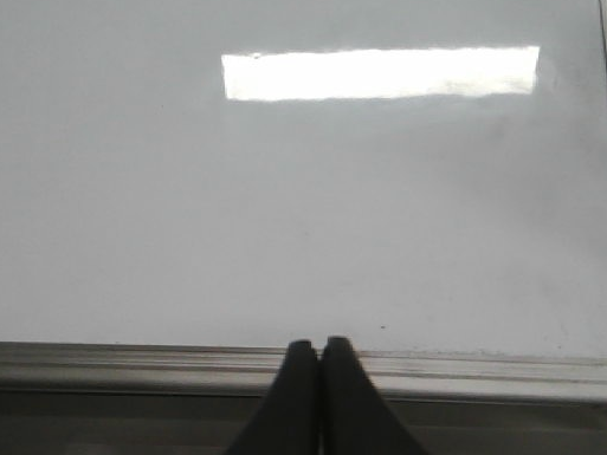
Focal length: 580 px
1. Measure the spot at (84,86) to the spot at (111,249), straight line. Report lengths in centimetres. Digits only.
9.3
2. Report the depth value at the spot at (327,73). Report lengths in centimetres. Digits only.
31.0
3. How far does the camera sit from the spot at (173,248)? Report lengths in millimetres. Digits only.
291
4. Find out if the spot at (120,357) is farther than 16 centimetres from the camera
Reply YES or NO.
YES
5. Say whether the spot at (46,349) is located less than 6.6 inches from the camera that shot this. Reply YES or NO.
NO
